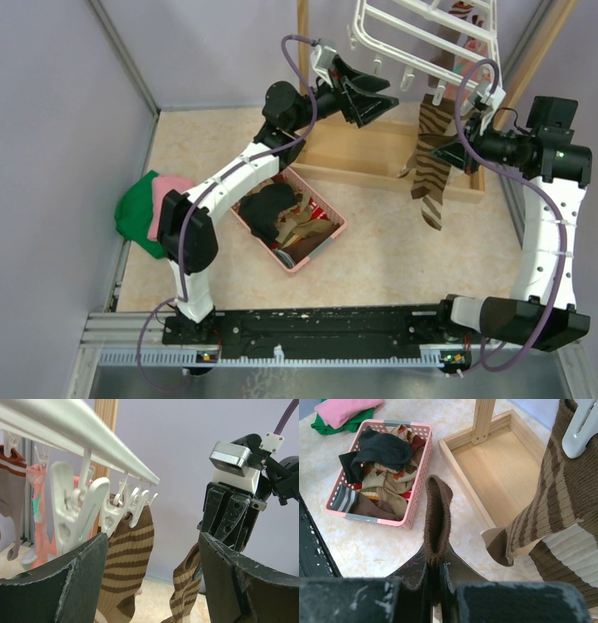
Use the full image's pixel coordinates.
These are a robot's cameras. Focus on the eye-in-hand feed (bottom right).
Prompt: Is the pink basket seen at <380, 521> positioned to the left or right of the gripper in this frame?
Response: Left.

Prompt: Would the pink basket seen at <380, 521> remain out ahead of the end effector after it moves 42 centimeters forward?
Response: No.

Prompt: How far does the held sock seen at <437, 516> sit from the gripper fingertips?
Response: 3.9 centimeters.

